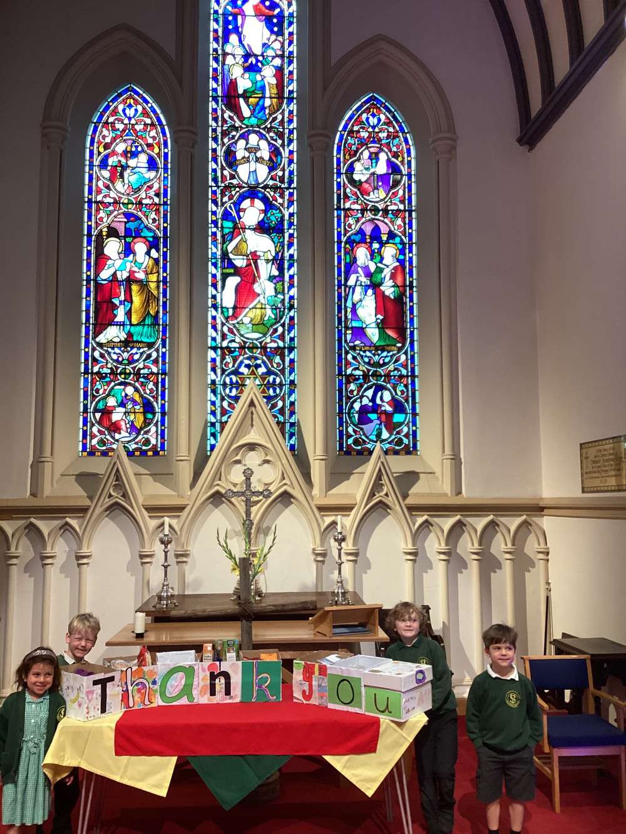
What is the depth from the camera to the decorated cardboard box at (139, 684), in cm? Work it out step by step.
Edge pixels: (138, 666), (138, 708)
Real size across the line of sight ~ 18.7 cm
Apparent size = 708 - 666 = 42 px
Focal length ~ 770 px
Depth = focal length * real size / apparent size = 770 * 18.7 / 42 = 342.8 cm
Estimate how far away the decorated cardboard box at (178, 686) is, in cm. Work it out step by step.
Edge pixels: (178, 663), (178, 703)
Real size across the line of sight ~ 17.9 cm
Apparent size = 703 - 663 = 40 px
Depth = focal length * real size / apparent size = 770 * 17.9 / 40 = 344.6 cm
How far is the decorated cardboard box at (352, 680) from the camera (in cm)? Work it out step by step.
Edge pixels: (333, 662), (385, 662)
Real size across the line of sight ~ 22.6 cm
Apparent size = 385 - 333 = 52 px
Depth = focal length * real size / apparent size = 770 * 22.6 / 52 = 334.7 cm
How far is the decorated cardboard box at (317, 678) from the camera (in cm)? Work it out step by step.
Edge pixels: (294, 659), (345, 659)
Real size across the line of sight ~ 22.9 cm
Apparent size = 345 - 294 = 51 px
Depth = focal length * real size / apparent size = 770 * 22.9 / 51 = 345.7 cm
